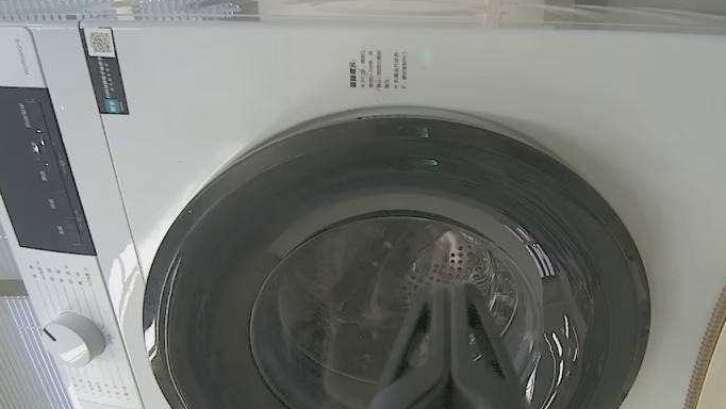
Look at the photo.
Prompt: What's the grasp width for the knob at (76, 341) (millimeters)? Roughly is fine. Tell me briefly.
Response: roughly 48 mm

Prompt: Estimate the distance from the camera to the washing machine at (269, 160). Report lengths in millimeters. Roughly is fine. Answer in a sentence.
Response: It's roughly 378 mm from the lens.

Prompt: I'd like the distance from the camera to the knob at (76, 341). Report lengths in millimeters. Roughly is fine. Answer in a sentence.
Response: The camera is 493 mm from the knob at (76, 341).

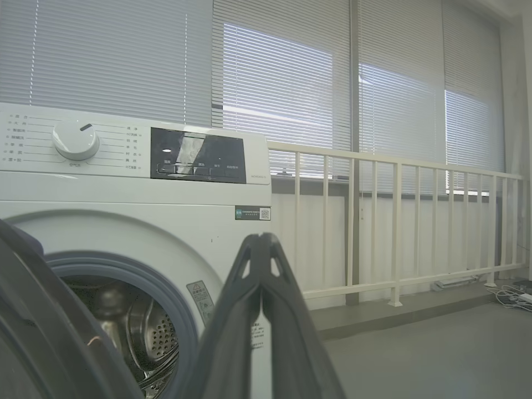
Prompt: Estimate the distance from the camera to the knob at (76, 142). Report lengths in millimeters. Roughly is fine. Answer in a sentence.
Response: It's roughly 347 mm from the lens.

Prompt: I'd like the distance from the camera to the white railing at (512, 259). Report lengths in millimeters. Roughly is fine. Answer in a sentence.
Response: The camera is 1996 mm from the white railing at (512, 259).

